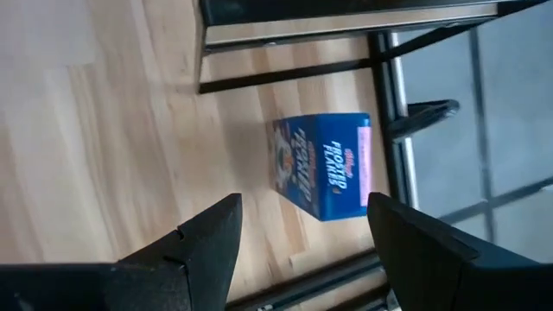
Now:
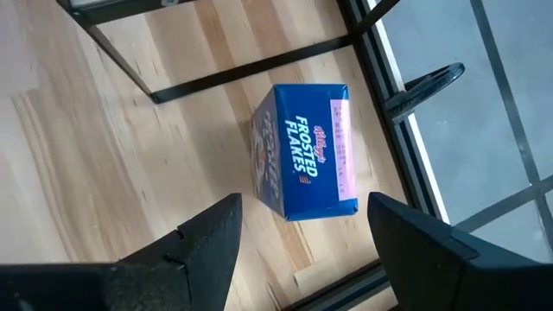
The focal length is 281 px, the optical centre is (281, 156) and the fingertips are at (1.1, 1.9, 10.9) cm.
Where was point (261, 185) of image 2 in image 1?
[285, 183]
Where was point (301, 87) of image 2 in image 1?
[337, 116]
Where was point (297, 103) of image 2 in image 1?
[333, 130]
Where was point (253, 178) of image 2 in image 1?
[272, 174]
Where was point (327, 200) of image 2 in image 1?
[352, 206]
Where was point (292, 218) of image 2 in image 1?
[325, 219]
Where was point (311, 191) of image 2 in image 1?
[341, 200]
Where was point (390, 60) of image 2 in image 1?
[400, 89]
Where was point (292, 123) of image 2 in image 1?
[328, 147]
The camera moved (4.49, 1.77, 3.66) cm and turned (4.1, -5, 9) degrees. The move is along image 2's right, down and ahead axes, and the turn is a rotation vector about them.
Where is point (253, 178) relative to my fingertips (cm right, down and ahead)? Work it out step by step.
In image 1: (272, 174)
Lens distortion: small
Corrected for the turn = (272, 174) rotated by (-4.1, 5, -9) degrees = (301, 194)
Shift in x = 301 − 253 = 48 px
Pixels from centre = 301 − 281 = 20 px
Depth = (focal length × move right − pixels from centre × move ahead) / shift = (281 × 4.49 − 20 × 3.66) / 48 = (1261.69 − 73.2) / 48 = 1188.49 / 48 = 24.8 cm
Right of the camera = (x − centre x) × depth / focal length = (253 − 281) × 24.8 / 281 = -2.5 cm
Down from the camera = (y − centre y) × depth / focal length = (178 − 156) × 24.8 / 281 = 1.9 cm
From the fingertips = (right, down, depth) − fingertips = (-2.5, 1.9, 24.8) − (1.1, 1.9, 10.9) = (-3.6, 0.0, 13.9) cm
Between the fingers? no
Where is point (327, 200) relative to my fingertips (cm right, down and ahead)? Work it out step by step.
In image 1: (352, 206)
Lens distortion: small
Corrected for the turn = (352, 206) rotated by (-4.1, 5, -9) degrees = (389, 214)
Shift in x = 389 − 327 = 62 px
Pixels from centre = 389 − 281 = 108 px
Depth = (focal length × move right − pixels from centre × move ahead) / shift = (281 × 4.49 − 108 × 3.66) / 62 = (1261.69 − 395.28) / 62 = 866.41 / 62 = 14.0 cm
Right of the camera = (x − centre x) × depth / focal length = (327 − 281) × 14.0 / 281 = 2.3 cm
Down from the camera = (y − centre y) × depth / focal length = (200 − 156) × 14.0 / 281 = 2.2 cm
From the fingertips = (right, down, depth) − fingertips = (2.3, 2.2, 14.0) − (1.1, 1.9, 10.9) = (1.2, 0.3, 3.1) cm
Between the fingers? no
